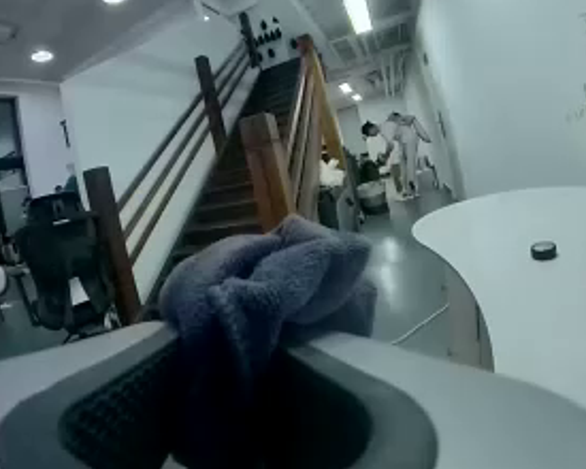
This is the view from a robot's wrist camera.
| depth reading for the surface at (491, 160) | 2.11 m |
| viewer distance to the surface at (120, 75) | 2.46 m |
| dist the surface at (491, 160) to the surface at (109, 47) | 7.19 m |
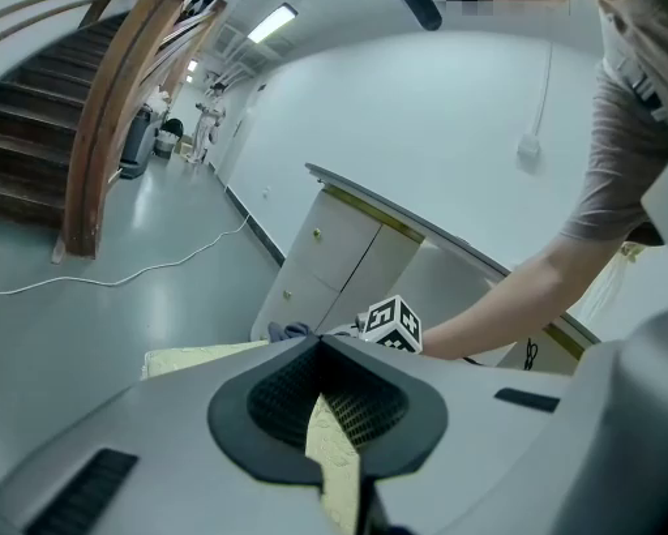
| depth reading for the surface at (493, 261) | 0.30 m |
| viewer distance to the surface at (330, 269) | 0.56 m |
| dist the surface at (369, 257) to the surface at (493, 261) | 0.30 m |
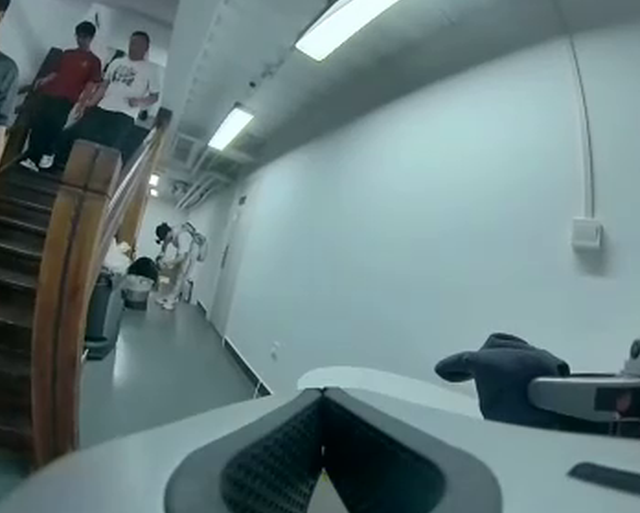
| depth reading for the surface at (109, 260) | 1.87 m |
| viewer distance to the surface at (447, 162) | 1.18 m |
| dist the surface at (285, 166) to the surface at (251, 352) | 1.83 m |
